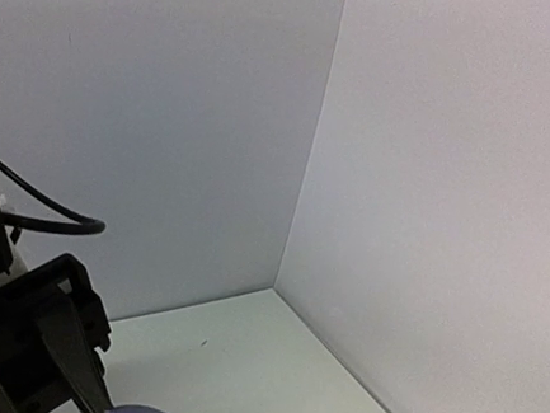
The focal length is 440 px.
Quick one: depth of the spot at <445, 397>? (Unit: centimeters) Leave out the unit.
55.9
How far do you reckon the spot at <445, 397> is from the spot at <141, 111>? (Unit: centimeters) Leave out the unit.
57.8
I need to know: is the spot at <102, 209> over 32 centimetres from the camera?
Yes.
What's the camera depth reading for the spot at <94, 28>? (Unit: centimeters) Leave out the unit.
45.1
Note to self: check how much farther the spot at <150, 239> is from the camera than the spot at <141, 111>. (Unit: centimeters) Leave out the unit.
10.4
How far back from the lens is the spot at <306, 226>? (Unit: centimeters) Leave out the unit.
77.9
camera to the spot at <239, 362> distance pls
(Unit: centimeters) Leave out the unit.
65.8
